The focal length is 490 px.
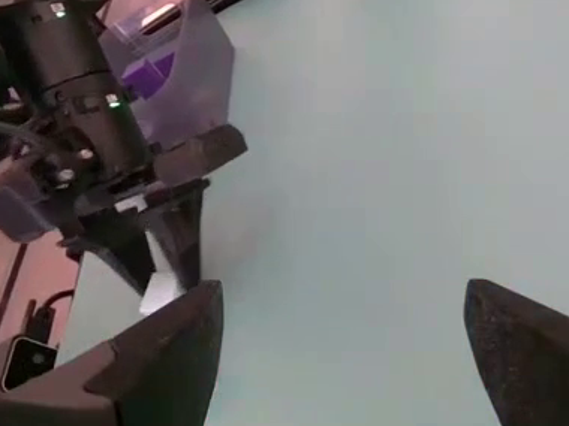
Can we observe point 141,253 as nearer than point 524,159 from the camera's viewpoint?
No

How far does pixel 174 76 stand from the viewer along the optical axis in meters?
0.413

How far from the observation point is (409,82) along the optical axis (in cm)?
36.5

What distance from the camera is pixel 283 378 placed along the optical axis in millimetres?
284

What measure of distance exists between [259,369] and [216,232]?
128mm

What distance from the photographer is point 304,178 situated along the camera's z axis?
368 mm

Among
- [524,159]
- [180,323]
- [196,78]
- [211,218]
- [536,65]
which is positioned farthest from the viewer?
[196,78]

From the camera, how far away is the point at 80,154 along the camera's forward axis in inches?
11.03

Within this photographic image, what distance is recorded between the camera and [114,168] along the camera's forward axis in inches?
11.79

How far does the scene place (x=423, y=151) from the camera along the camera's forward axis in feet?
1.058

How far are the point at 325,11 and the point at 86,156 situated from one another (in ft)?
0.997

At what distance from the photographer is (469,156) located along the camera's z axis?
301 millimetres

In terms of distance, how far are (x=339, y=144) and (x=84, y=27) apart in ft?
0.620

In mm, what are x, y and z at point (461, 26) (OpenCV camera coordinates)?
(137, -144, 370)

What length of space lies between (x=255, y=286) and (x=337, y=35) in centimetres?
25.4

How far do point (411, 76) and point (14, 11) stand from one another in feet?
0.877

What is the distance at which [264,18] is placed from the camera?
0.543 metres

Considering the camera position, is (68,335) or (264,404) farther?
(68,335)

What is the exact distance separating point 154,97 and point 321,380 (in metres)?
0.261

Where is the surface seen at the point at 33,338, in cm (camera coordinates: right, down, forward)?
(-21.6, 10.9, 42.0)

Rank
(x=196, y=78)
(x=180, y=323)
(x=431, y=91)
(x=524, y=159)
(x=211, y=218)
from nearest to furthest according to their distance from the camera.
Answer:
(x=180, y=323) → (x=524, y=159) → (x=431, y=91) → (x=211, y=218) → (x=196, y=78)

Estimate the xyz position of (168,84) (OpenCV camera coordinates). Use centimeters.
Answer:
(-9.6, -10.6, 40.4)

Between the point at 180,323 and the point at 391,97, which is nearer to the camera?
the point at 180,323
